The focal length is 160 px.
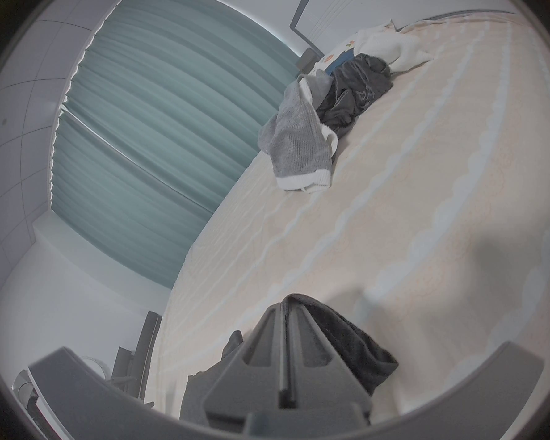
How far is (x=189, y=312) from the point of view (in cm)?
42.4

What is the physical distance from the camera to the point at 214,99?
112.9 cm

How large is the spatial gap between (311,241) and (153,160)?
5.744 feet

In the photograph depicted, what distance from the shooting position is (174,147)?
1270mm

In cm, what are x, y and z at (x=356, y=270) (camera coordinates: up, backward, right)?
(-4.0, -11.4, 6.4)

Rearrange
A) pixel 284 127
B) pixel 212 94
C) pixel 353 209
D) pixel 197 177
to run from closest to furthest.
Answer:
pixel 353 209 → pixel 284 127 → pixel 212 94 → pixel 197 177

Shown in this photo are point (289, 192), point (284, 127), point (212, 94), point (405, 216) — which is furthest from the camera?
point (212, 94)

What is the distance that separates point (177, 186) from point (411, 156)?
1.767 meters

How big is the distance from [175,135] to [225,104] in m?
0.521

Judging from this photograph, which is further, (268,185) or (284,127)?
(268,185)

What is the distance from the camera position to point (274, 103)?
48.14 inches

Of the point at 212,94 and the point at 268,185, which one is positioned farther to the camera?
the point at 212,94

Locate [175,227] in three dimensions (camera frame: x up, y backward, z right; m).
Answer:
(-0.082, -1.683, -1.144)

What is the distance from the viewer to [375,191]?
0.454 feet

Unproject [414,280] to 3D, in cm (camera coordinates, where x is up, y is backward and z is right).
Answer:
(-3.8, -7.5, 8.6)

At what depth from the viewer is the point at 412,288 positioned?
0.242 feet

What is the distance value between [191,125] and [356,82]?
1.452 meters

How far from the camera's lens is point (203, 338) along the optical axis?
10.24 inches

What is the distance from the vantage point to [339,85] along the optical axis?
219 mm

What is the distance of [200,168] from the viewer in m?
1.415

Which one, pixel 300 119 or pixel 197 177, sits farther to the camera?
pixel 197 177

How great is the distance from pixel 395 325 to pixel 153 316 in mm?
2699

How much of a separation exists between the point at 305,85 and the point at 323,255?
0.266 m
